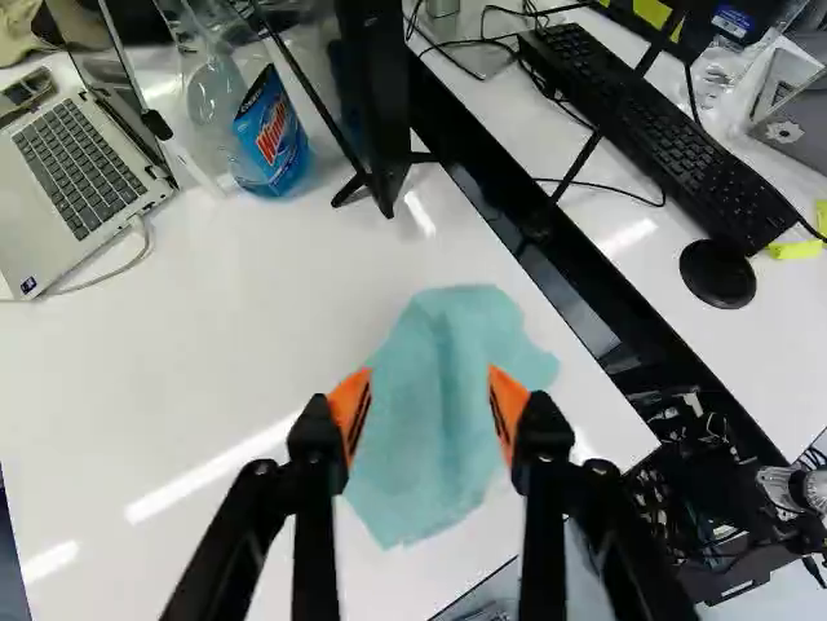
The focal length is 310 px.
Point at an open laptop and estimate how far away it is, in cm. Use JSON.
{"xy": [80, 171], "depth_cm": 40.4}
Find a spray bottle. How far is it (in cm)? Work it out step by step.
Location: (269, 139)
Opposite edges: (185, 105), (281, 82)
Size in the image = sqrt((281 - 185)^2 + (105 - 82)^2) = 99 px
True size ≈ 9.9 cm
Depth = focal length * true size / size in the image = 310 * 9.9 / 99 = 31.0 cm
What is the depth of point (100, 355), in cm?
33.6
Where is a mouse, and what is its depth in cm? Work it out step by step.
Location: (716, 274)
Opposite edges: (696, 241), (739, 307)
Size in the image = sqrt((739 - 696)^2 + (307 - 241)^2) = 79 px
True size ≈ 8.9 cm
Depth = focal length * true size / size in the image = 310 * 8.9 / 79 = 34.9 cm
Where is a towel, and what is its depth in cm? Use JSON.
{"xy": [449, 338], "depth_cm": 31.7}
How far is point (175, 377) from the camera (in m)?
0.328
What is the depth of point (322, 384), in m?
0.325
